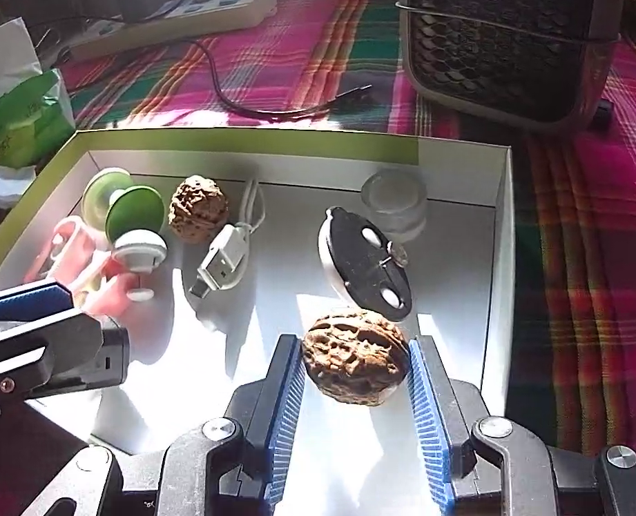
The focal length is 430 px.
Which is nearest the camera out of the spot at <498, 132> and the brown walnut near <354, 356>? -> The brown walnut near <354, 356>
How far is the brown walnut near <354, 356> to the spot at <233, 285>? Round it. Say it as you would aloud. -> Eight centimetres
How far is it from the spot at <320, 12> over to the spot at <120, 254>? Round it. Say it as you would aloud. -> Thirty-two centimetres
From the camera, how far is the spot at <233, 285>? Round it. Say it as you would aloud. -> Eighteen centimetres
